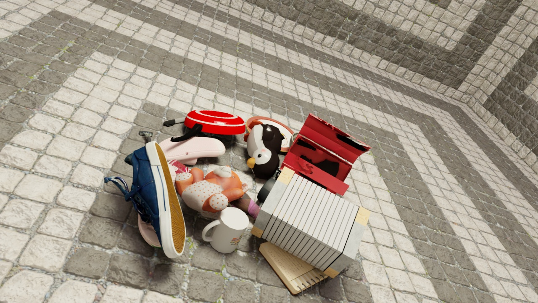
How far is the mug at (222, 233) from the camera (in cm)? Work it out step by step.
Opposite edges: (243, 211), (212, 247)
Real span across the view ≈ 11.8 cm
Span in pixels = sqrt((243 - 212)^2 + (247 - 211)^2) = 48 px
Focal length ≈ 390 px
Depth = focal length * real span / span in pixels = 390 * 11.8 / 48 = 95.9 cm
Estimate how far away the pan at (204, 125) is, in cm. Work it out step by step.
Opposite edges: (165, 126), (239, 117)
Real span across the view ≈ 24.5 cm
Span in pixels = sqrt((239 - 165)^2 + (126 - 117)^2) = 75 px
Depth = focal length * real span / span in pixels = 390 * 24.5 / 75 = 127.4 cm
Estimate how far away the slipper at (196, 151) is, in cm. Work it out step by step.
Opposite edges: (163, 152), (225, 148)
Real span across the view ≈ 19.4 cm
Span in pixels = sqrt((225 - 163)^2 + (152 - 148)^2) = 62 px
Depth = focal length * real span / span in pixels = 390 * 19.4 / 62 = 122.0 cm
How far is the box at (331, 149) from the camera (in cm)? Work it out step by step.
Opposite edges: (287, 152), (348, 186)
Real span across the view ≈ 22.3 cm
Span in pixels = sqrt((348 - 287)^2 + (186 - 152)^2) = 70 px
Depth = focal length * real span / span in pixels = 390 * 22.3 / 70 = 124.2 cm
